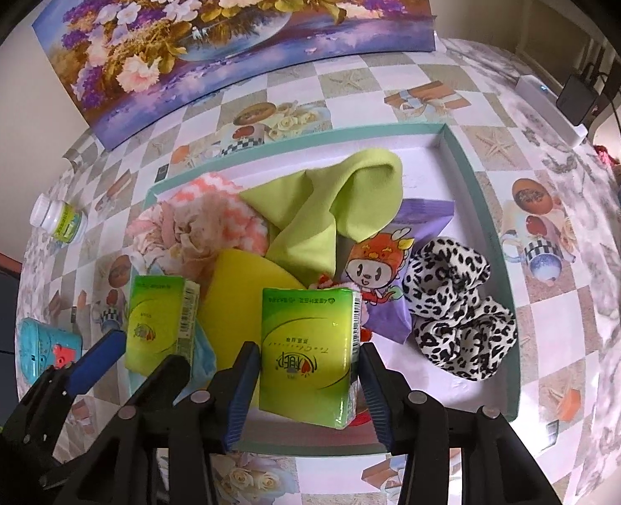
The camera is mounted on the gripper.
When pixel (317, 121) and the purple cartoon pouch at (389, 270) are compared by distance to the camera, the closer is the purple cartoon pouch at (389, 270).
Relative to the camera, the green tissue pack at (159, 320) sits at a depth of 12.5 centimeters.
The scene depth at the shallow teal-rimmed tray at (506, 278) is 13.1 centimeters.
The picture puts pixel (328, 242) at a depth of 15.9 centimeters.
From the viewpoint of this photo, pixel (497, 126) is 20.2 centimeters away.
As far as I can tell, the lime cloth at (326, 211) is 13.2 centimeters from the camera.
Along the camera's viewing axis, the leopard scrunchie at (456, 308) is 12.6 centimeters out.
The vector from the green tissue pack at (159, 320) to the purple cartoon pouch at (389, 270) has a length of 13.2 centimeters.
